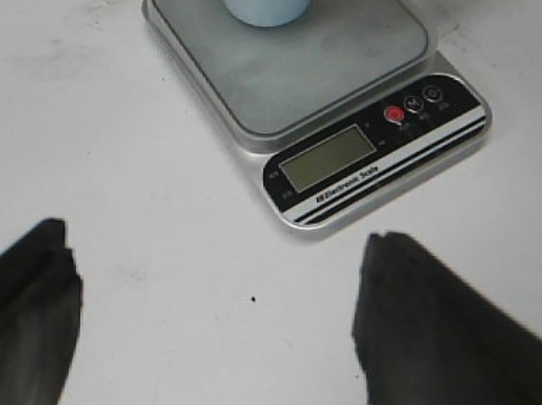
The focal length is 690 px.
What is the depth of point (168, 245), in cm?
39.2
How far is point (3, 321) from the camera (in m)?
0.09
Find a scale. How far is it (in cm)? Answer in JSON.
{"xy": [339, 104], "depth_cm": 39.9}
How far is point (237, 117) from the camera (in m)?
0.39
